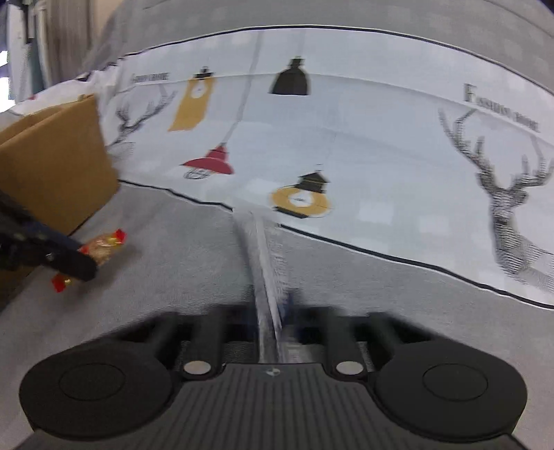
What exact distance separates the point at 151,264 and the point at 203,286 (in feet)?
0.183

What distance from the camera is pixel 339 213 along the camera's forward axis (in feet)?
0.803

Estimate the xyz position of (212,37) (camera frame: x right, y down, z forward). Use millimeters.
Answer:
(-111, -345, 350)

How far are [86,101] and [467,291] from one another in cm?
42.0

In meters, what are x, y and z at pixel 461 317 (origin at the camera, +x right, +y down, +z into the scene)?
(0.140, 0.063, 0.149)

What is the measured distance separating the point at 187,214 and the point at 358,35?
1.069 feet

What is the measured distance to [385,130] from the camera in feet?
0.884

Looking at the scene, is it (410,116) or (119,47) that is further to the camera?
(119,47)

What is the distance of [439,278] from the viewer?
0.179m

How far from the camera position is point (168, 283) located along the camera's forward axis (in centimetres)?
18.6

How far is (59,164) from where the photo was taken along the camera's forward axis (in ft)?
0.643

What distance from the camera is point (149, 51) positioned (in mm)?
402

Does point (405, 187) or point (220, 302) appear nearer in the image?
point (220, 302)

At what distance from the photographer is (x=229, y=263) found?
0.662ft

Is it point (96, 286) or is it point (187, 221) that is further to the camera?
point (187, 221)

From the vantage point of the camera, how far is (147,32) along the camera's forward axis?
390 millimetres

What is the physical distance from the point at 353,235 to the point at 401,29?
30.1 cm

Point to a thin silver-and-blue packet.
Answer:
(261, 249)

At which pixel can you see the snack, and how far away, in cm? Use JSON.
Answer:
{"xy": [104, 244], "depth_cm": 15.9}
